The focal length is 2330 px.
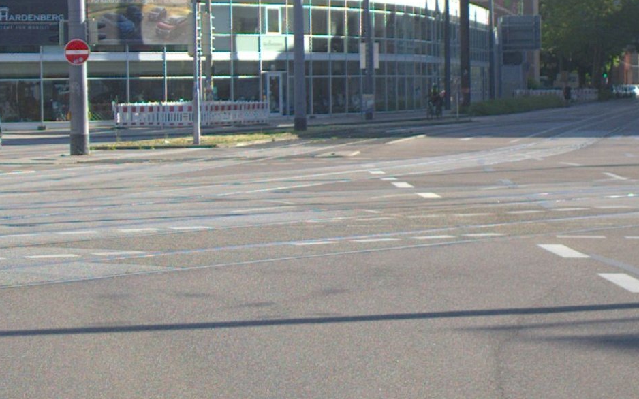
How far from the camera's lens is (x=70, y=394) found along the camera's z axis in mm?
12216

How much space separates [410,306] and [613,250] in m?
5.43

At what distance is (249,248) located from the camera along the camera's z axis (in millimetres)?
22574

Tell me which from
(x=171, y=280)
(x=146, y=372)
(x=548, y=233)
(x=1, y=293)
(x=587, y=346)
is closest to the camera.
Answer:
(x=146, y=372)

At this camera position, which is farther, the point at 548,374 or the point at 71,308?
the point at 71,308

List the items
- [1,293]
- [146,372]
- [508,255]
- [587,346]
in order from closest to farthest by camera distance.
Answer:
[146,372]
[587,346]
[1,293]
[508,255]

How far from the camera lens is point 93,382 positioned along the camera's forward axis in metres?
12.7

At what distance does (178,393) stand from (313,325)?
353 cm

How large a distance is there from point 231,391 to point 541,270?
808 centimetres

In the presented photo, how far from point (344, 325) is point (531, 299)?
2.41 m

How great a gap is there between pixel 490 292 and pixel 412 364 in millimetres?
4654

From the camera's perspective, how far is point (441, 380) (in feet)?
43.0

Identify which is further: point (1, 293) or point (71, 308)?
point (1, 293)

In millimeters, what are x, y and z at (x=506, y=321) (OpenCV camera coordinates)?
(1297, 844, 16378)

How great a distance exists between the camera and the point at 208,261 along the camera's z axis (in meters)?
20.7

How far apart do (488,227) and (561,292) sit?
24.0ft

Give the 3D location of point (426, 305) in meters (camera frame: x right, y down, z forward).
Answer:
(0.80, 0.78, 17.39)

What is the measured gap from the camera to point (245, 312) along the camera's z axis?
16.6 metres

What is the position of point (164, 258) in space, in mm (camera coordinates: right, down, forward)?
(-1419, 539, 21353)

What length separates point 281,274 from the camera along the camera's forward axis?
19639 millimetres

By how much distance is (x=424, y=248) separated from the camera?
22.6 metres

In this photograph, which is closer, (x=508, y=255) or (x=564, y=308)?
(x=564, y=308)

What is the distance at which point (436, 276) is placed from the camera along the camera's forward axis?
19.5 meters
